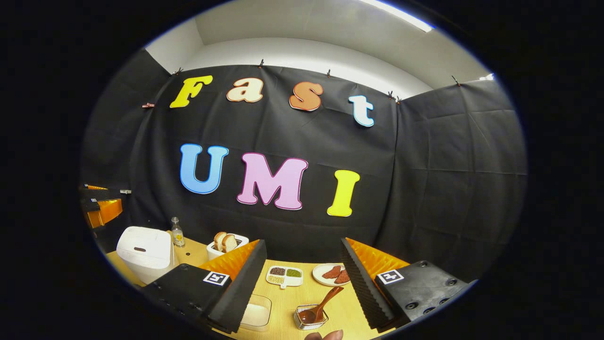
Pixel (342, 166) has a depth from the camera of 32.8 inches.
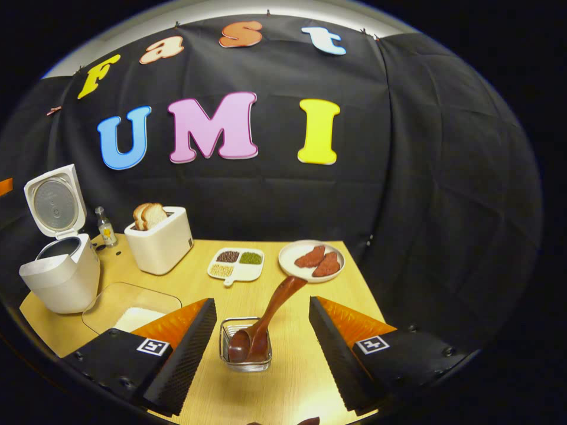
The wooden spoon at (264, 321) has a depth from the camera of 9.5 inches.
